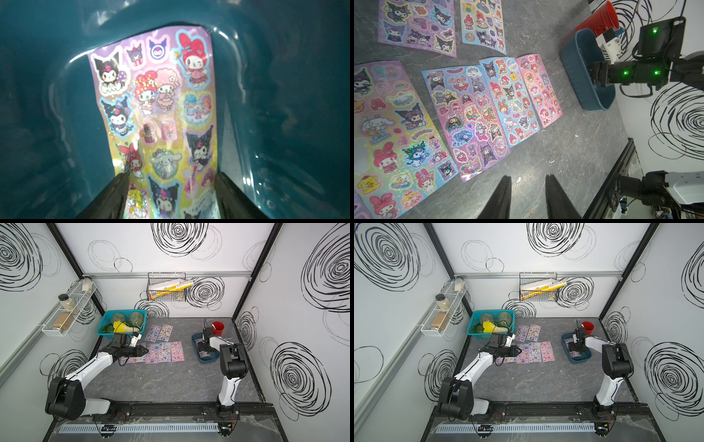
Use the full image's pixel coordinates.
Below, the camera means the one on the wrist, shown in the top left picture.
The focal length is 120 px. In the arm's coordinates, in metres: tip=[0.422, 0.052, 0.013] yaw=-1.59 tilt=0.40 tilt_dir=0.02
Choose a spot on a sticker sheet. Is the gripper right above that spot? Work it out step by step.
Sticker sheet: at (161, 105)
Where the gripper would land: (172, 178)
Error right in the image ≈ -0.007 m
Error up in the image ≈ 0.054 m
Image right, in the arm's axes = (cos(yaw), sin(yaw)) = (cos(-1.59), sin(-1.59)) = (-0.019, -1.000)
Image up, in the arm's axes = (-sin(yaw), cos(yaw)) = (1.000, -0.019)
Move = error right × image right + error up × image up = -0.007 × (-0.019, -1.000) + 0.054 × (1.000, -0.019) = (0.054, 0.006) m
Goal = tip + move = (0.422, 0.052) + (0.054, 0.006) = (0.476, 0.058) m
Distance to move = √(0.054² + 0.006²) = 0.054 m
Lined up (within 0.02 m)? 0.054 ≥ 0.02, so no
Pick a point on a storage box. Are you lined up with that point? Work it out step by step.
Storage box: at (47, 113)
Where the gripper would land: (172, 178)
Error right in the image ≈ -0.083 m
Error up in the image ≈ 0.048 m
Image right, in the arm's axes = (cos(yaw), sin(yaw)) = (cos(-1.59), sin(-1.59)) = (-0.019, -1.000)
Image up, in the arm's axes = (-sin(yaw), cos(yaw)) = (1.000, -0.019)
Move = error right × image right + error up × image up = -0.083 × (-0.019, -1.000) + 0.048 × (1.000, -0.019) = (0.050, 0.082) m
Goal = tip + move = (0.422, 0.052) + (0.050, 0.082) = (0.472, 0.134) m
Distance to move = √(0.050² + 0.082²) = 0.096 m
Lined up (within 0.02 m)? 0.096 ≥ 0.02, so no
